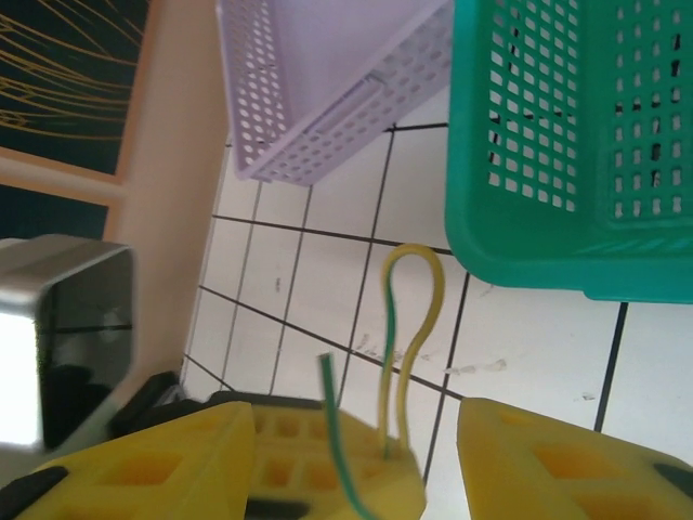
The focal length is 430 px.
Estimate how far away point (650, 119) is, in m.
0.237
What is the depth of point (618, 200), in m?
0.243
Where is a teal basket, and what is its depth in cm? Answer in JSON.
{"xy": [571, 148], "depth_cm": 24.9}
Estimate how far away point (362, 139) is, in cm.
38.5
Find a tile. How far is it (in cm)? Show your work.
Position in the image: (533, 347)
Edge pixels: (459, 333), (605, 364)
Span in the image = √((605 − 459)² + (364 − 333)²) = 149 px
True span ≈ 9.3 cm
Distance from the camera = focal length × true span ÷ span in the image = 430 × 9.3 ÷ 149 = 26.8 cm
